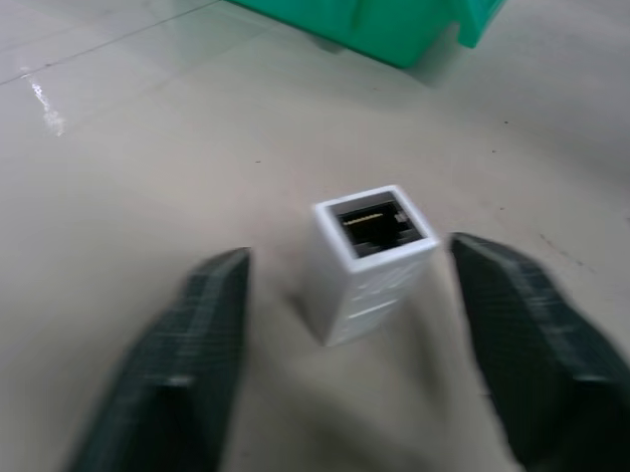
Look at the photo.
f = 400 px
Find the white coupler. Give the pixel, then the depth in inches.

(367, 256), 3.0 in

